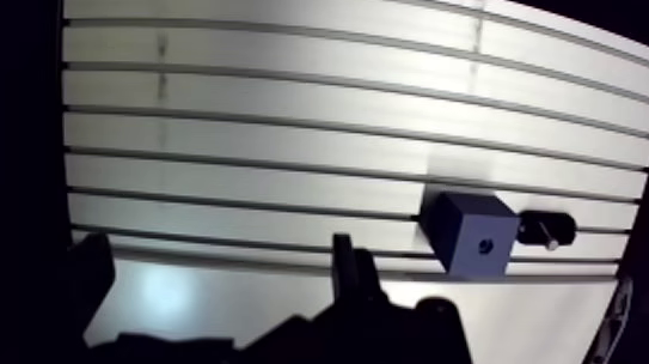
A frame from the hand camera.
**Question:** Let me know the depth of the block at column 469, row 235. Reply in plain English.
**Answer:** The block at column 469, row 235 sits about 18.9 inches away.

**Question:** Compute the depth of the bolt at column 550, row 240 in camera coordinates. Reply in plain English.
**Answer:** Maybe 20.8 inches.

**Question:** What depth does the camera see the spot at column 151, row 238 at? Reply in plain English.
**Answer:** Close to 20.7 inches.

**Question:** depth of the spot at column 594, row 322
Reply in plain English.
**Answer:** About 24.6 inches from the camera.

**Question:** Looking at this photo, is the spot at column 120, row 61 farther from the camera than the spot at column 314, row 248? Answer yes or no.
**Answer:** no

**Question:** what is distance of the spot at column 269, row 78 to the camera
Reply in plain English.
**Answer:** The camera is 18.9 inches from the spot at column 269, row 78.

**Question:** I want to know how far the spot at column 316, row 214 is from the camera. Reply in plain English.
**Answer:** That's 21.0 inches.

